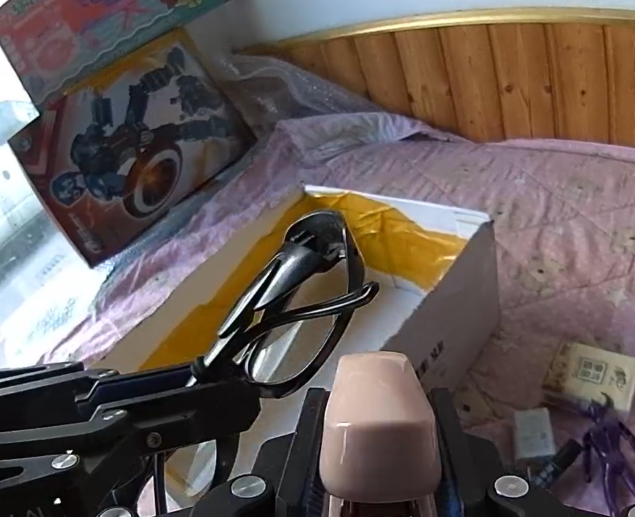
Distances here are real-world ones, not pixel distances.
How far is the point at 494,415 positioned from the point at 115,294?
1.984 feet

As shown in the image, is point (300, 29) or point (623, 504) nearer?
point (623, 504)

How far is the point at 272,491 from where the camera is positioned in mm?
78

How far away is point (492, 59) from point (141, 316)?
66.0 cm

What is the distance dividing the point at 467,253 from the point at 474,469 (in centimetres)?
24.9

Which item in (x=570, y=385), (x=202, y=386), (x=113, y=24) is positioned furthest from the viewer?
(x=113, y=24)

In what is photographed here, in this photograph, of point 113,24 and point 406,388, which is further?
point 113,24

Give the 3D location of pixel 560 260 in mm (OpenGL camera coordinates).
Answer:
(261, 1, -430)

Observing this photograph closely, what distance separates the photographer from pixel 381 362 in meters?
0.109

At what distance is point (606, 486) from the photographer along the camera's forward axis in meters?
0.224

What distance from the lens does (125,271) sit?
0.710m

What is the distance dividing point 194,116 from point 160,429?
0.861m

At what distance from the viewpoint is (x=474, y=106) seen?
692 mm

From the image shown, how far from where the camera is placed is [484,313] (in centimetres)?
35.3

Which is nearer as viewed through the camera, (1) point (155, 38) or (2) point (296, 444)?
(2) point (296, 444)

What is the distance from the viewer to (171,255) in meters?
0.710

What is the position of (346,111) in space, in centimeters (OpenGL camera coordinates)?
(5.2, 28.5, -83.5)

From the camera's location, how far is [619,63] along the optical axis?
475 mm

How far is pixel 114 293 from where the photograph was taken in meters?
0.688

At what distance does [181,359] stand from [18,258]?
174.02 inches

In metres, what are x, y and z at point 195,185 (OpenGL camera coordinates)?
(-0.251, 0.149, -0.885)

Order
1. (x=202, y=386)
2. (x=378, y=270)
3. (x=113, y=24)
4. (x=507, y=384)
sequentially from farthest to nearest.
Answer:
(x=113, y=24) → (x=378, y=270) → (x=507, y=384) → (x=202, y=386)

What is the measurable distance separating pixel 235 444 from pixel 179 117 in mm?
837
